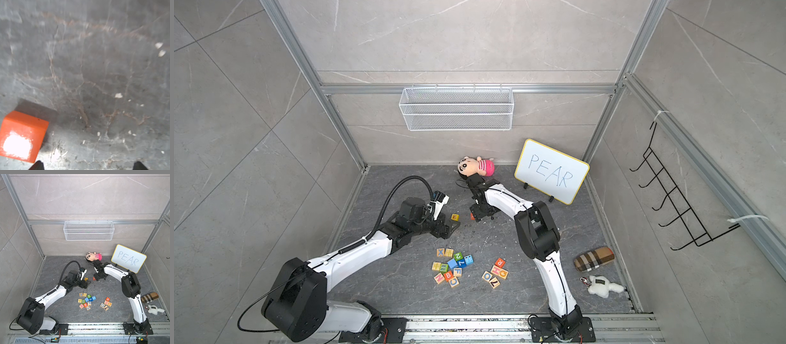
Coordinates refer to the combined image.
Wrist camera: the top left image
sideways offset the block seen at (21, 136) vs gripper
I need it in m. Left 0.050 meters.
